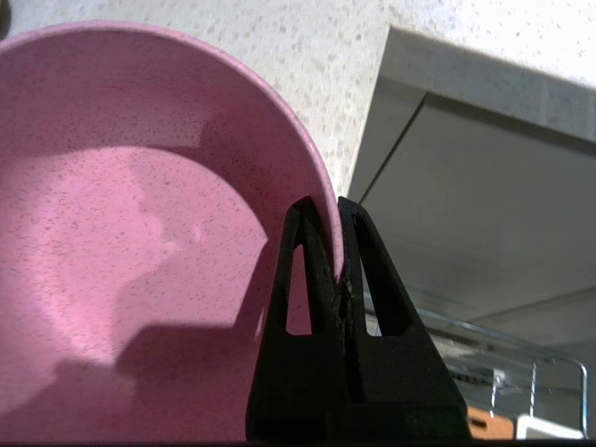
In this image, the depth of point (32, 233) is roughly 17 cm.
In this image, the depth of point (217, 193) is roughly 18 cm.
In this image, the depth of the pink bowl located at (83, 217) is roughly 18 cm.
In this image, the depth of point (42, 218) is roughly 18 cm.
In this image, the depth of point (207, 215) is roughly 19 cm.
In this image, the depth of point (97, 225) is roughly 18 cm.
